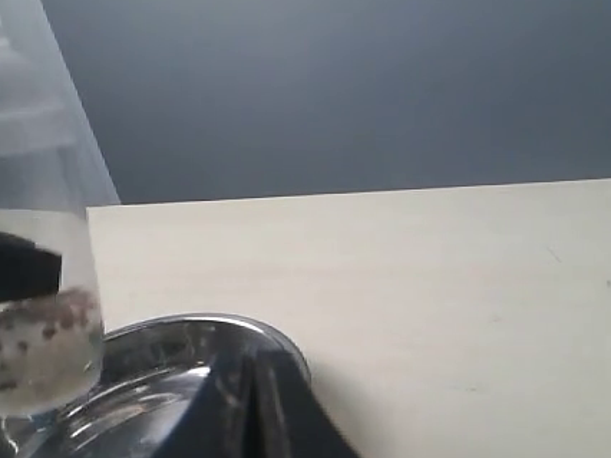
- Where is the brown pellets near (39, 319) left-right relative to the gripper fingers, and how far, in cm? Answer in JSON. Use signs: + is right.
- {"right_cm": -8.7}
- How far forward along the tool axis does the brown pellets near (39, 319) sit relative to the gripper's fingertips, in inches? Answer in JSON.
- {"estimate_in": 6.1}
